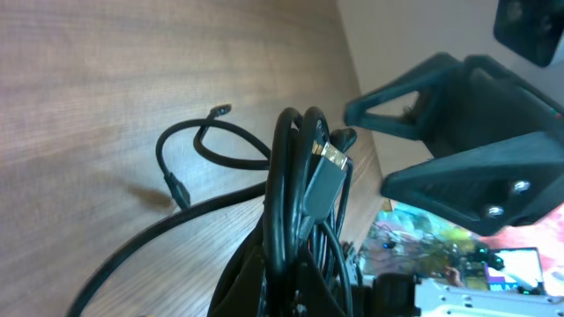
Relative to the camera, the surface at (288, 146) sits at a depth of 10 cm.
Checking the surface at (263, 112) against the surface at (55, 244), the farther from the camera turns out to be the surface at (263, 112).
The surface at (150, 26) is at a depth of 32 cm.
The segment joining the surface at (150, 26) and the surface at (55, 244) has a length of 24 cm.
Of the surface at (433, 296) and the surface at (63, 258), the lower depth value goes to the surface at (63, 258).
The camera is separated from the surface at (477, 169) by 14 cm.
